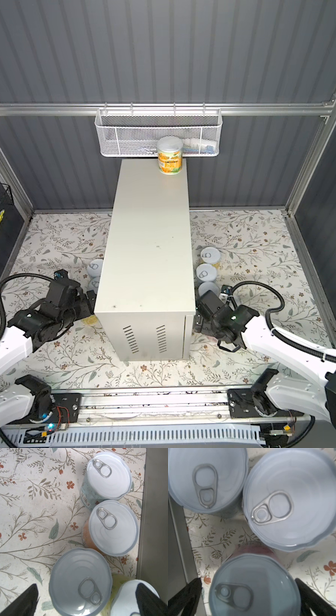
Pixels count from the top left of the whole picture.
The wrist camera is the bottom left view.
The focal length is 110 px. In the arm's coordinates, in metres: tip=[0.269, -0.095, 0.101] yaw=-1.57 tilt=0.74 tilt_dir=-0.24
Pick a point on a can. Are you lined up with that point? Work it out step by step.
Can: pixel (76, 573)
Where the gripper would land if lowered vertically: (80, 582)
Error right in the image ≈ -0.005 m
Error up in the image ≈ 0.010 m
Image right, in the arm's axes = (cos(yaw), sin(yaw)) = (cos(-1.57), sin(-1.57)) = (0.001, -1.000)
Image up, in the arm's axes = (-sin(yaw), cos(yaw)) = (1.000, 0.001)
Move = error right * image right + error up * image up = -0.005 * (0.001, -1.000) + 0.010 * (1.000, 0.001) = (0.010, 0.005) m
New position = tip + move = (0.269, -0.095) + (0.010, 0.005) = (0.279, -0.090) m
Distance to move = sqrt(0.010^2 + 0.005^2) = 0.011 m
Lined up (within 0.02 m)? 0.011 < 0.02, so yes
